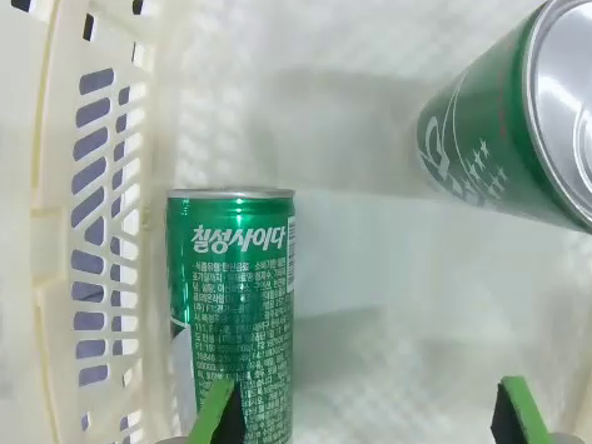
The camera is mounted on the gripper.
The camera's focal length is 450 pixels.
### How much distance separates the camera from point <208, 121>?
The depth is 20.4 centimetres.

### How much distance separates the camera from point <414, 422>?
The depth is 20.9 centimetres.

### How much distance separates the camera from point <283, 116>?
The depth is 20.0 centimetres.

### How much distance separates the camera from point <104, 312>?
The depth is 17.0 centimetres.

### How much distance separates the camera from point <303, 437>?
The depth is 21.7 centimetres.

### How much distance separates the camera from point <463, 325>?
The depth is 20.1 centimetres.

